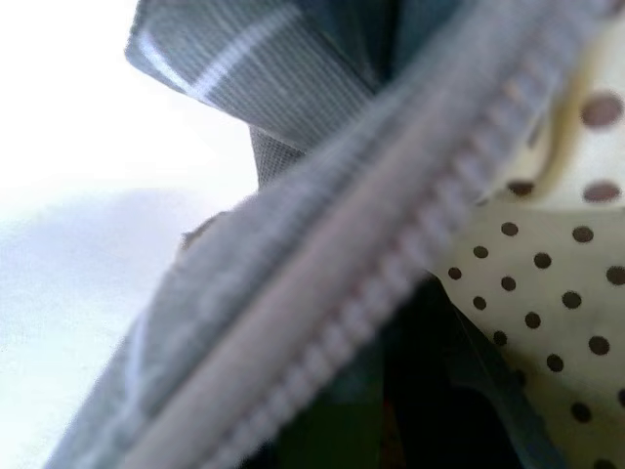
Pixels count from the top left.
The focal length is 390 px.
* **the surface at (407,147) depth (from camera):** 5.4 cm
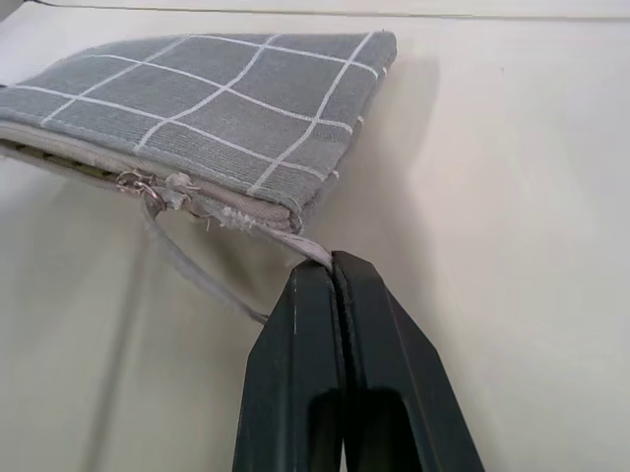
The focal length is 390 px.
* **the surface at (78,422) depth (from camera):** 12.3 cm
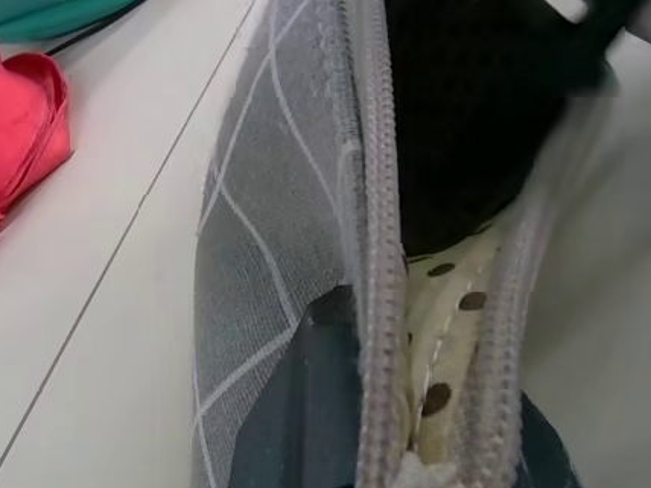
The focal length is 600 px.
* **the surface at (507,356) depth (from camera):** 6.4 cm
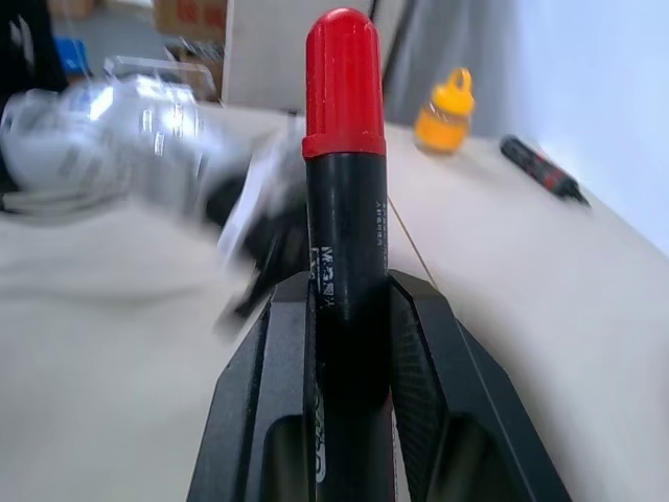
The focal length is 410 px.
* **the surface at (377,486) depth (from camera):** 9.0 cm
